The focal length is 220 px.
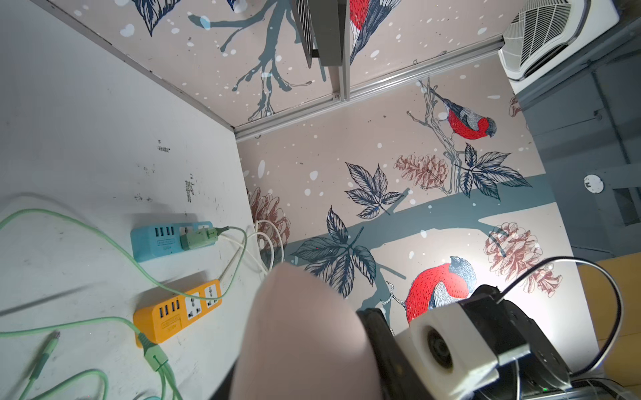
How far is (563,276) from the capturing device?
670 mm

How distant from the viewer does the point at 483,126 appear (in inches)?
28.81

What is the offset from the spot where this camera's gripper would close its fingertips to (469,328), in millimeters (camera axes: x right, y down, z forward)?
(82, 17, 27)

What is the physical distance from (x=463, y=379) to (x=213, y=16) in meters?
0.59

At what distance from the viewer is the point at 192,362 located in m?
0.39

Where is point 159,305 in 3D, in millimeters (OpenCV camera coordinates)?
(-230, 148, 323)

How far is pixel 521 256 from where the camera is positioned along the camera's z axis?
68.9cm

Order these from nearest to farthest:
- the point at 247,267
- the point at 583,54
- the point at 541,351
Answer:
the point at 541,351
the point at 247,267
the point at 583,54

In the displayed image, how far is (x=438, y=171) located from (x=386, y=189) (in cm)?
17.5

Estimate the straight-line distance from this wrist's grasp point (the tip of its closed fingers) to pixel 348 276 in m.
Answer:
0.72

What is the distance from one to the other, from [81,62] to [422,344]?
531 mm

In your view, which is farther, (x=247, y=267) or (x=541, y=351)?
(x=247, y=267)

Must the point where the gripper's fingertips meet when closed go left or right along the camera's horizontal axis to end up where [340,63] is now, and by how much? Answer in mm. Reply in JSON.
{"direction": "right", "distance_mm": 37}

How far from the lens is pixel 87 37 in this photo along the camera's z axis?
1.173 feet

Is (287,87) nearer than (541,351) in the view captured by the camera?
No

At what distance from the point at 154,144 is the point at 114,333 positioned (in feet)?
0.98

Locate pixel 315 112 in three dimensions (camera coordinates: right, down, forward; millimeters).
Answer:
(-11, -286, 823)

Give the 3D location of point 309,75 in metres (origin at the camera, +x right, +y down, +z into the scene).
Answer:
(-0.027, -0.341, 0.680)

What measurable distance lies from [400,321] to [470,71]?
0.81 metres

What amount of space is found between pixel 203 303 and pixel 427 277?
653 mm

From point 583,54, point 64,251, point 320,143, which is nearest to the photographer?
point 64,251

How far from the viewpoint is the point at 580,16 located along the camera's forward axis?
1408 millimetres

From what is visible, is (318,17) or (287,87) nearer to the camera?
(318,17)

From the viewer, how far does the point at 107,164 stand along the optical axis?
331 millimetres

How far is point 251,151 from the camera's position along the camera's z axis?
866 millimetres

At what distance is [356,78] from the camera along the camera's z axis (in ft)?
2.48

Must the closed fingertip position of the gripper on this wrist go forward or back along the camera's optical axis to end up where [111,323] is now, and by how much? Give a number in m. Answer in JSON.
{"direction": "forward", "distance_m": 0.191}
